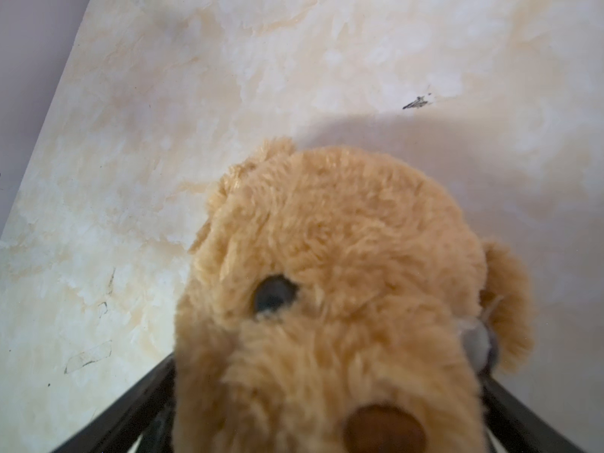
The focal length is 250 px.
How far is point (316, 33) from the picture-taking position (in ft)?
0.63

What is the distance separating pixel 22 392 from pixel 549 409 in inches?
16.99

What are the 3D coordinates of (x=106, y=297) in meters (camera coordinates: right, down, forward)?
(-0.180, 0.061, 0.246)

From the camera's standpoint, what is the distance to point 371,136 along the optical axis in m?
0.16

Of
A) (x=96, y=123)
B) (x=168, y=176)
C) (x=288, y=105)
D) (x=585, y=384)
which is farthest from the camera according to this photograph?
(x=96, y=123)

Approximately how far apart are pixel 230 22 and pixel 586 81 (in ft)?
0.89

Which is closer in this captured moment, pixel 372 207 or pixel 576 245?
pixel 372 207

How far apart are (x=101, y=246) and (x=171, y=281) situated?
111 millimetres

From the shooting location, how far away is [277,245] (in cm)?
7.2

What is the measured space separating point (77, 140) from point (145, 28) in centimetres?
16.0

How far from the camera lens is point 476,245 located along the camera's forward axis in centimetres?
8.6

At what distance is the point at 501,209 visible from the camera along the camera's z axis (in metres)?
0.12

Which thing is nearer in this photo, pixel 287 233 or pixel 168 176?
pixel 287 233

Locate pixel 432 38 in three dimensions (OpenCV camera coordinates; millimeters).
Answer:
(82, -110, 150)

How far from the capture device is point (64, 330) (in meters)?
0.27

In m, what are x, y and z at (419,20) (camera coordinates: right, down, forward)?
(0.077, -0.125, 0.155)

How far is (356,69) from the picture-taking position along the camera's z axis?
0.17m

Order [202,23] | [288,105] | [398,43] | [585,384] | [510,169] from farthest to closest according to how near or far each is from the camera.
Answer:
[202,23] → [288,105] → [398,43] → [510,169] → [585,384]

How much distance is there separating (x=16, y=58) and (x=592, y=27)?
681mm

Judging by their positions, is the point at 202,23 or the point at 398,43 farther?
the point at 202,23

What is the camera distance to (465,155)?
0.13m

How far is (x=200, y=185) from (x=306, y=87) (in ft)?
0.38

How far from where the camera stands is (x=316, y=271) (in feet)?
0.22
